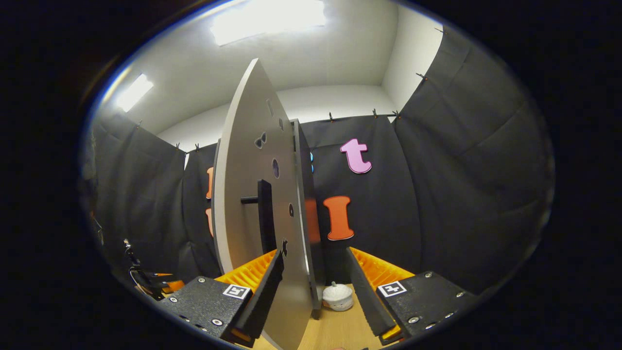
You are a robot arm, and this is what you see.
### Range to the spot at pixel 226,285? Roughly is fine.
It's roughly 2 in from the lens.

